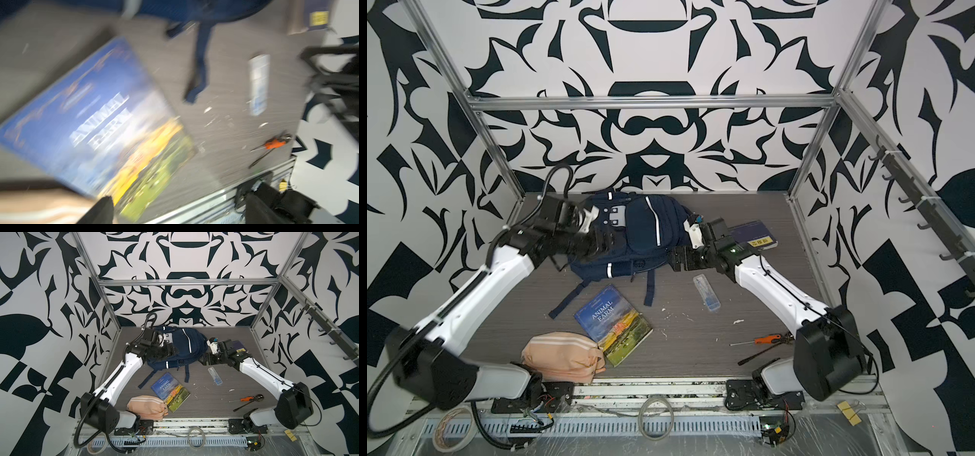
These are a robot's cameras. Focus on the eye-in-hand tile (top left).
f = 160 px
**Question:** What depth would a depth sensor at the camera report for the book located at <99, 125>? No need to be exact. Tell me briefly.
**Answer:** The estimated depth of the book located at <99, 125> from the camera is 20 cm.

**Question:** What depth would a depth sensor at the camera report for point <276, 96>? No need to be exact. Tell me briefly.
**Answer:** The estimated depth of point <276, 96> from the camera is 49 cm.

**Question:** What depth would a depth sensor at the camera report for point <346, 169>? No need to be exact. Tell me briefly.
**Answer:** The estimated depth of point <346, 169> from the camera is 59 cm.

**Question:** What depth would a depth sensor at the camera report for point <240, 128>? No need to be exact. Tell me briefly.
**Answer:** The estimated depth of point <240, 128> from the camera is 41 cm.

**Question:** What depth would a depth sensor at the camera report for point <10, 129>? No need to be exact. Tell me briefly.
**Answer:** The estimated depth of point <10, 129> from the camera is 15 cm.

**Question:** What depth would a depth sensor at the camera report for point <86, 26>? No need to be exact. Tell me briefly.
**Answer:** The estimated depth of point <86, 26> from the camera is 18 cm.

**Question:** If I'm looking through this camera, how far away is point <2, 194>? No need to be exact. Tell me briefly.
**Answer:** The distance between the lens and point <2, 194> is 15 cm.

